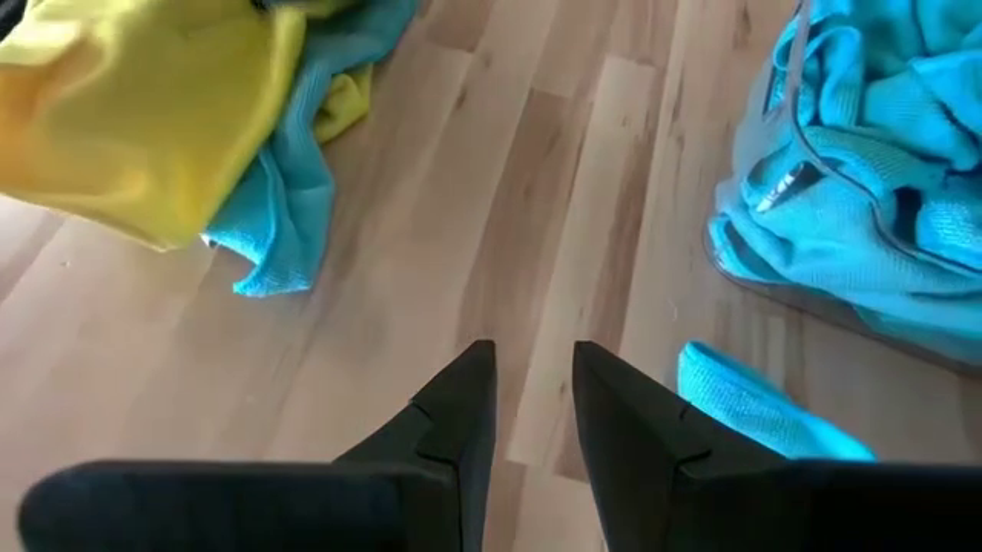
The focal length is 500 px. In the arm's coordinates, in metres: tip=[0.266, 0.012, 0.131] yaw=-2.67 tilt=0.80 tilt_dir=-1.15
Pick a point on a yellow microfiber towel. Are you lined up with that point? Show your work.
Yellow microfiber towel: at (144, 82)
Going straight down, the gripper lands at: (504, 450)
Gap right in the picture ~ -0.181 m
Gap up in the picture ~ 0.166 m
Picture right, in the arm's axes = (cos(yaw), sin(yaw)) = (cos(-2.67), sin(-2.67)) = (-0.891, -0.454)
Picture up, in the arm's axes = (-sin(yaw), cos(yaw)) = (0.454, -0.891)
Move = gap right * picture right + gap up * picture up = -0.181 * (-0.891, -0.454) + 0.166 * (0.454, -0.891) = (0.237, -0.066) m
Goal = tip + move = (0.266, 0.012) + (0.237, -0.066) = (0.503, -0.054) m
Distance to move = sqrt(0.237**2 + (-0.066)**2) = 0.246 m
Lined up (within 0.02 m)? 0.246 >= 0.02, so no
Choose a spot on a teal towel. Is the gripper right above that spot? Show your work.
Teal towel: at (270, 223)
Going straight down, the gripper lands at: (504, 450)
Gap right in the picture ~ -0.119 m
Gap up in the picture ~ 0.104 m
Picture right, in the arm's axes = (cos(yaw), sin(yaw)) = (cos(-2.67), sin(-2.67)) = (-0.891, -0.454)
Picture up, in the arm's axes = (-sin(yaw), cos(yaw)) = (0.454, -0.891)
Move = gap right * picture right + gap up * picture up = -0.119 * (-0.891, -0.454) + 0.104 * (0.454, -0.891) = (0.153, -0.039) m
Goal = tip + move = (0.266, 0.012) + (0.153, -0.039) = (0.419, -0.027) m
Distance to move = sqrt(0.153**2 + (-0.039)**2) = 0.158 m
Lined up (within 0.02 m)? 0.158 >= 0.02, so no
